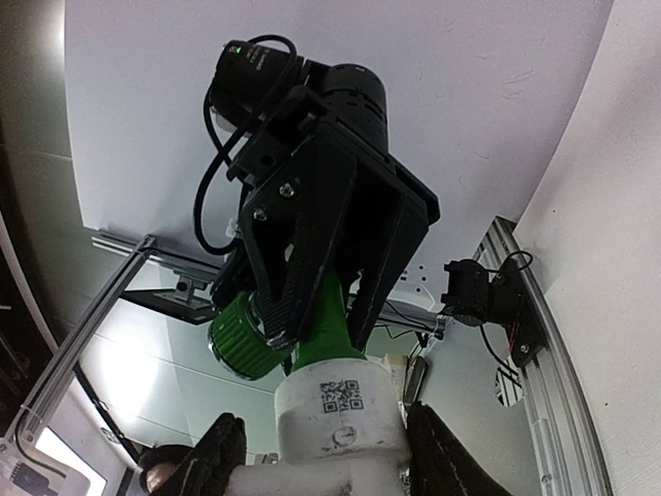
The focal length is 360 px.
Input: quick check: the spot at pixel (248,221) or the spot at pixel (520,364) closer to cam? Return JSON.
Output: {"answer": "spot at pixel (248,221)"}
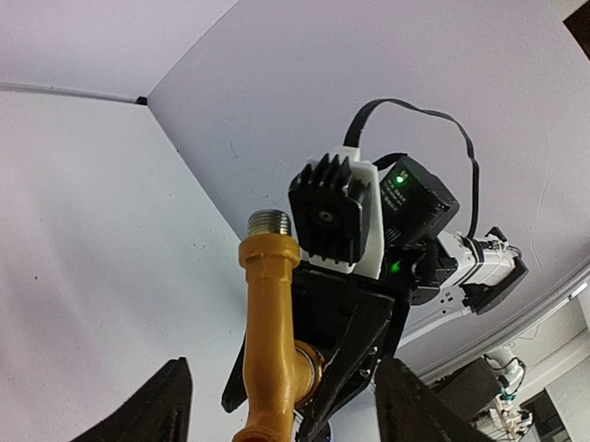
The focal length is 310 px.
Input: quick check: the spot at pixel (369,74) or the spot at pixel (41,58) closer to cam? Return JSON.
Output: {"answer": "spot at pixel (41,58)"}
